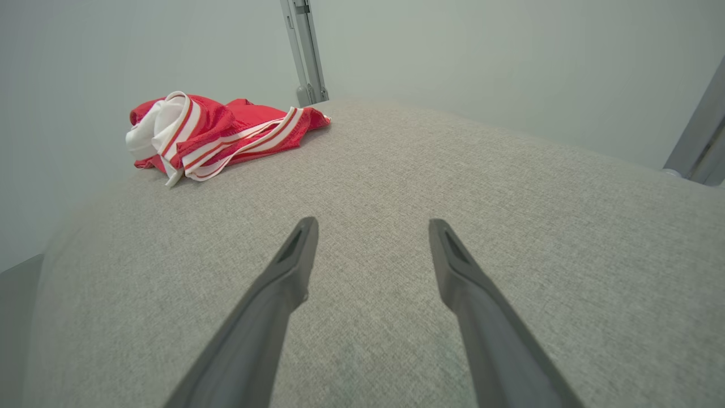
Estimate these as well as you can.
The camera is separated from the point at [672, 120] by 15.7 in.
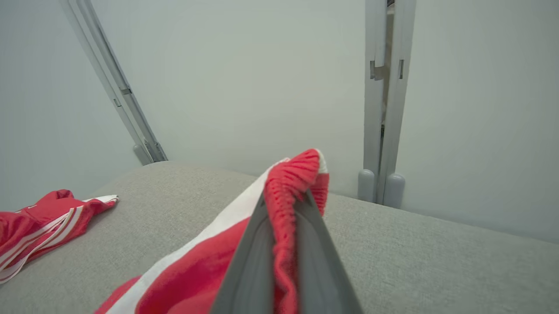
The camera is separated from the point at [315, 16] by 17.1 in.
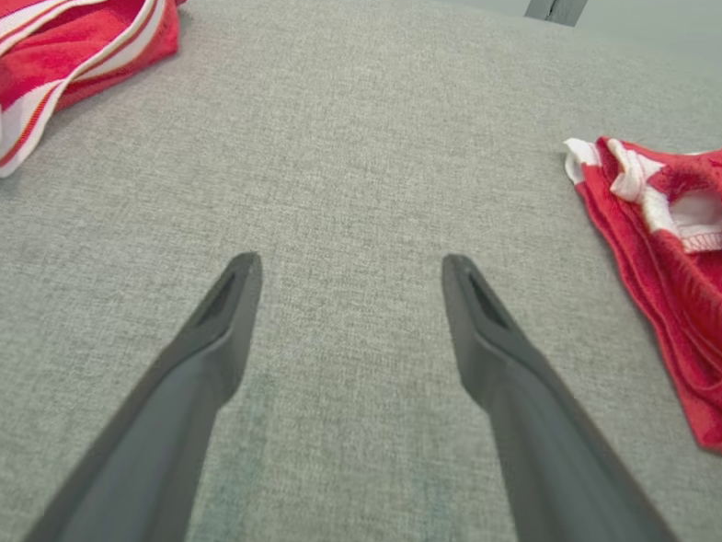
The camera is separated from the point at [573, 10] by 24.0 in.
